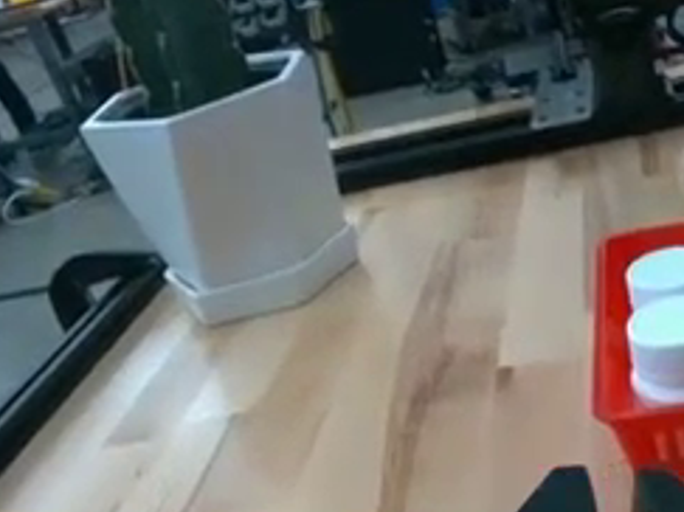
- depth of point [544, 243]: 48.4 centimetres
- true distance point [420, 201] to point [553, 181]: 8.7 centimetres
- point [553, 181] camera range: 54.5 centimetres
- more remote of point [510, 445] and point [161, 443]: point [161, 443]
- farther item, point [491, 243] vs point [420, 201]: point [420, 201]
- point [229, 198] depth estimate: 55.6 centimetres
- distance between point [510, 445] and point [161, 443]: 17.8 centimetres
